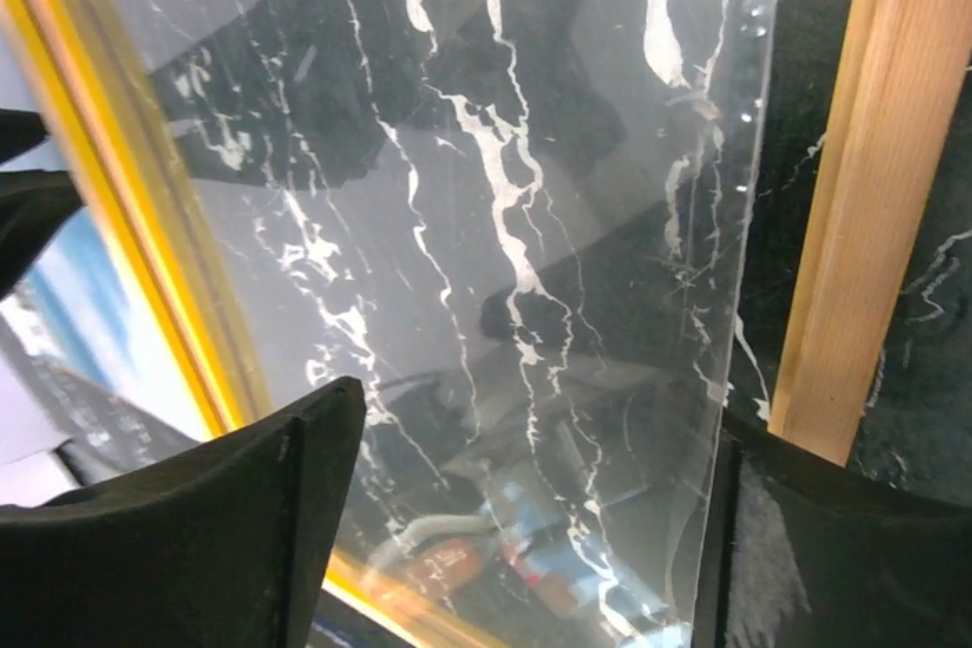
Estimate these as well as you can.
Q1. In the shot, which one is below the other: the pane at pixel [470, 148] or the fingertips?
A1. In the shot, the fingertips are below the pane at pixel [470, 148].

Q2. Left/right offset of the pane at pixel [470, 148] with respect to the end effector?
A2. The left/right gap between the gripper fingers and the pane at pixel [470, 148] measures 1.1 cm to the left.

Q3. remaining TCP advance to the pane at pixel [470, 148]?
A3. The fingertips would draw even with the pane at pixel [470, 148] after a forward move of 6.9 cm.

